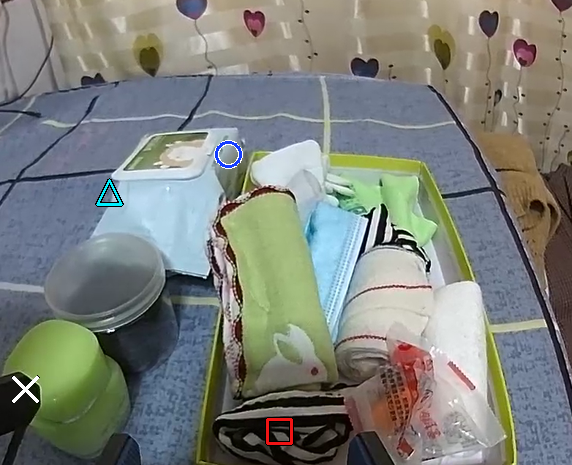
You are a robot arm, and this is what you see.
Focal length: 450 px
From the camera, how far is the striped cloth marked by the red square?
Around 0.185 meters.
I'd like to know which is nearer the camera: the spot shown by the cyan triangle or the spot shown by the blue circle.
The spot shown by the blue circle.
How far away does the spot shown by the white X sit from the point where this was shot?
Around 0.121 meters.
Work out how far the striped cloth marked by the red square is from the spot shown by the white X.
Around 0.111 meters.
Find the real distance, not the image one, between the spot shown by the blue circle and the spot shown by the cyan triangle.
Around 0.134 meters.
